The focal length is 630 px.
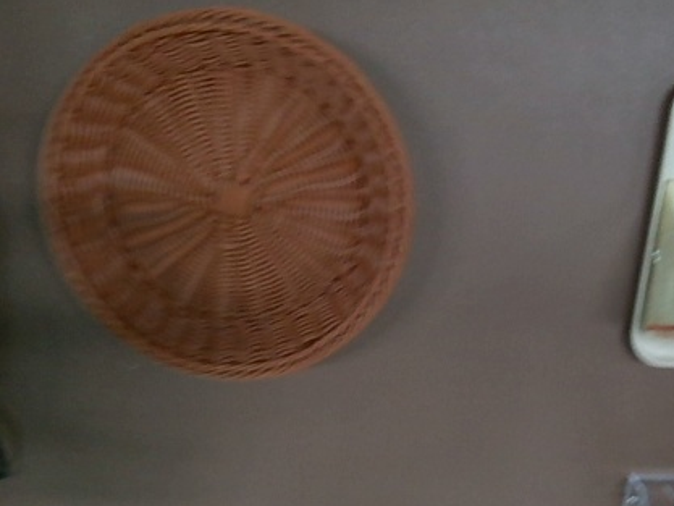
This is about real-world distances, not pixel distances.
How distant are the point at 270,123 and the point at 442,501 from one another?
0.402m

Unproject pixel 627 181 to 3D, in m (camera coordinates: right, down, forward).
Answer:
(0.255, -0.062, 0.535)

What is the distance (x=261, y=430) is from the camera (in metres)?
0.606

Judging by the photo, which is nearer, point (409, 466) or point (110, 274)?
point (110, 274)

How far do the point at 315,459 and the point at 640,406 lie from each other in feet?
1.055

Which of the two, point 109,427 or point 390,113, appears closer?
point 390,113

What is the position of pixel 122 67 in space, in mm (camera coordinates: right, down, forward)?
(-161, -139, 491)

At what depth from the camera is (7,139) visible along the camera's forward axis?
0.554 metres

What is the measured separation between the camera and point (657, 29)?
19.92 inches

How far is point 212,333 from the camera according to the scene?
562mm

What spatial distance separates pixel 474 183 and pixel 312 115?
150mm

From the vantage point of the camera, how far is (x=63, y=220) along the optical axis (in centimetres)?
51.7

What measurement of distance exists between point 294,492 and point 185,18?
1.448ft

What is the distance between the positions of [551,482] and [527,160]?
1.056ft

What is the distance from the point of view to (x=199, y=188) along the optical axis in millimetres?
546

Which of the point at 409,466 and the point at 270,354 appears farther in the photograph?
the point at 409,466

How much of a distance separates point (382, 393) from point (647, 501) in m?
0.298

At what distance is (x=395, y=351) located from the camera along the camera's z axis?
581 mm

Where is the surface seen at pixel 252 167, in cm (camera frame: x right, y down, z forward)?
(-7.0, -7.1, 53.9)

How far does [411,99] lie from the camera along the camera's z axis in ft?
1.737

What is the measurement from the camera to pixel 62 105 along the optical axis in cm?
48.9
